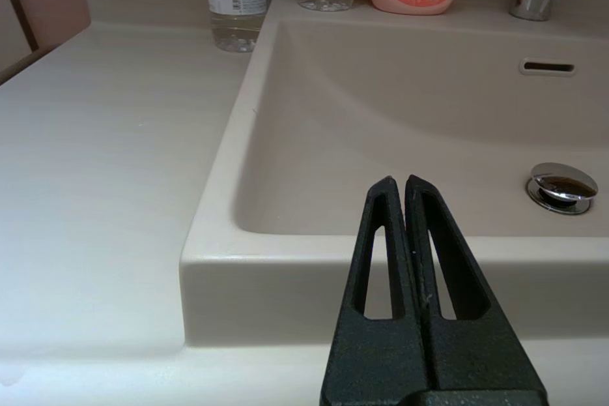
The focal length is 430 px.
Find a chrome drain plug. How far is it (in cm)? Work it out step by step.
Location: (561, 187)
Edge pixels: (531, 178), (592, 198)
Size in pixels = sqrt((592 - 531)**2 + (198 - 178)**2) = 64 px
Actual size ~ 5.8 cm
Depth = focal length * actual size / size in pixels = 430 * 5.8 / 64 = 39.0 cm
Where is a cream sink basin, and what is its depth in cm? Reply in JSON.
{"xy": [384, 94], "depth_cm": 45.1}
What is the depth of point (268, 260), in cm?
16.7
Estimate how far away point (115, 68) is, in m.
0.41
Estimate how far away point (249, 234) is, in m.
0.17
